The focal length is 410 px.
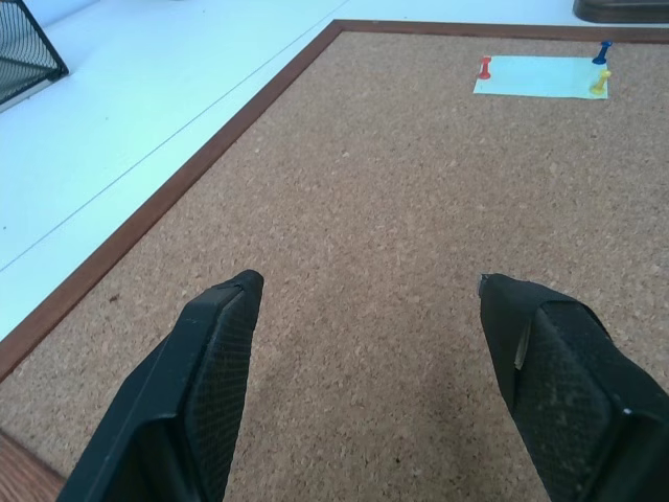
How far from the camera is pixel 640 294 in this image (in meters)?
0.16

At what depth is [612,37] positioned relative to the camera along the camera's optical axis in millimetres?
279

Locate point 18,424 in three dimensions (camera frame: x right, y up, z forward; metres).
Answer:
(-0.127, -0.069, 0.164)

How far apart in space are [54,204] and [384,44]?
0.27 metres

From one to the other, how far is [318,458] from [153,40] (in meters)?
0.48

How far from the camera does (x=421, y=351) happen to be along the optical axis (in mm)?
156

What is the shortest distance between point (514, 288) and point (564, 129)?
0.18 m

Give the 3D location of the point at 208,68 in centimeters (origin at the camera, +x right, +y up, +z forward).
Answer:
(-11.5, 17.1, 37.6)

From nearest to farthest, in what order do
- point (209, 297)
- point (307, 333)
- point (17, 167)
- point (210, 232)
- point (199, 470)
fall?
point (199, 470)
point (209, 297)
point (307, 333)
point (210, 232)
point (17, 167)

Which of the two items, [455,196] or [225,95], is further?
[225,95]

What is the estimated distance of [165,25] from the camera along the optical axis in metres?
0.48

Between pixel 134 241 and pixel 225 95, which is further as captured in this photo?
pixel 225 95

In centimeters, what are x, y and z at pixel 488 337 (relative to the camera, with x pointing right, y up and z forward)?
(3.8, -2.1, 10.1)

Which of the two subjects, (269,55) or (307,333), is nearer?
(307,333)

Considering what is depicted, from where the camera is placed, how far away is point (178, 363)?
65mm

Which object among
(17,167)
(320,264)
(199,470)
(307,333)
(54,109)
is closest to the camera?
(199,470)

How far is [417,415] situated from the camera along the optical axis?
0.14 metres

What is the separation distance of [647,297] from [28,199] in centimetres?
35.8

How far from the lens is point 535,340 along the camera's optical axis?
0.244ft

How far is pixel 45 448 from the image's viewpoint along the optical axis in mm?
155

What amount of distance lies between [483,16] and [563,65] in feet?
0.40

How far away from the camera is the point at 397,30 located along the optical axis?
342 mm

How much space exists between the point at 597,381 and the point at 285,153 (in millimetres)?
222
